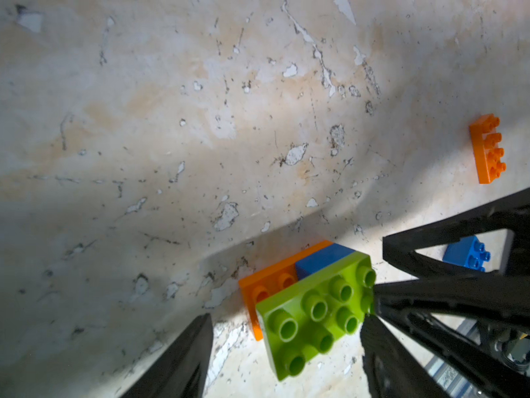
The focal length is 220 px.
Query: how do i move the hand so it points straight at the blue brick at (335, 252), left/right and up/down
Result: Go 0.026 m right and 0.005 m up.
Query: how do i move the hand so it points straight at the orange brick at (487, 154), left/right and up/down
Result: Go 0.213 m right and 0.022 m up.
Query: Straight-line distance, gripper fingertips to the green brick at (317, 310)?
Result: Something like 0.014 m.
Query: Moving forward 0.4 m along where it's aimed, does the hand stay short of the orange brick at (487, 154)? Answer yes or no.
Result: No
